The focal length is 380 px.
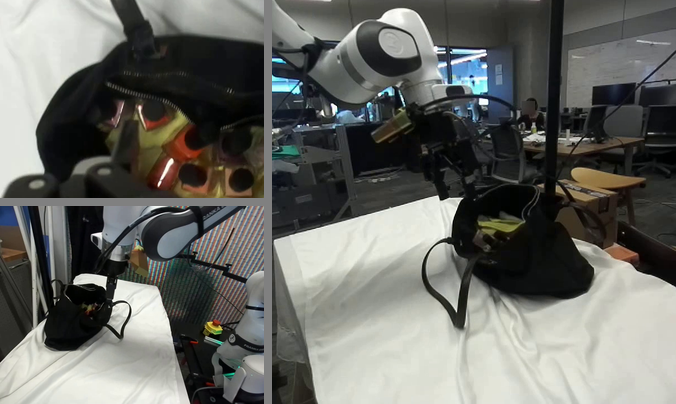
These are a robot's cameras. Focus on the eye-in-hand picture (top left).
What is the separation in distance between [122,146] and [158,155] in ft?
0.792

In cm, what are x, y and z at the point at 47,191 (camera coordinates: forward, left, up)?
(10.8, 2.3, -2.5)

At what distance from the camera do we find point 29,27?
1.342 ft

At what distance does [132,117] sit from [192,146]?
0.192 ft

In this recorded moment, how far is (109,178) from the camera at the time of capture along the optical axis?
0.115m

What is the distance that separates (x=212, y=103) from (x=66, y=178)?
0.123 meters

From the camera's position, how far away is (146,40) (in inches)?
9.93

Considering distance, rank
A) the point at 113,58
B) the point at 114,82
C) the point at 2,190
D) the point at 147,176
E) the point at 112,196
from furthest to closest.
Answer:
the point at 2,190, the point at 147,176, the point at 114,82, the point at 113,58, the point at 112,196

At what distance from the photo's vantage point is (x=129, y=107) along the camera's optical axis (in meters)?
0.332

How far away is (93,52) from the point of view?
1.287 ft

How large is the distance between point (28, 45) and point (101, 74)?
0.596 feet

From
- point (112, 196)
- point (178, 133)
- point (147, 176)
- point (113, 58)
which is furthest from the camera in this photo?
point (147, 176)

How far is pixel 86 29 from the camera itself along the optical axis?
38.4 cm

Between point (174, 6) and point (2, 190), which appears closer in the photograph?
point (174, 6)

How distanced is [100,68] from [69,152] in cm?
6.4

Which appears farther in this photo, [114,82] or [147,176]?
[147,176]

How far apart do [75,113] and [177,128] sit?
113mm

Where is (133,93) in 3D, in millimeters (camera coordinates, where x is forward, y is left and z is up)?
(300, -2, 5)

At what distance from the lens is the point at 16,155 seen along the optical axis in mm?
496

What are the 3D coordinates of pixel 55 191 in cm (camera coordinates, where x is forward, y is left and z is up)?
(11.0, 2.1, -2.6)

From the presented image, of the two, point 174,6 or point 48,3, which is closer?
point 174,6

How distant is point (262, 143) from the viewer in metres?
0.287

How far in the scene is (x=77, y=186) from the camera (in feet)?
0.389
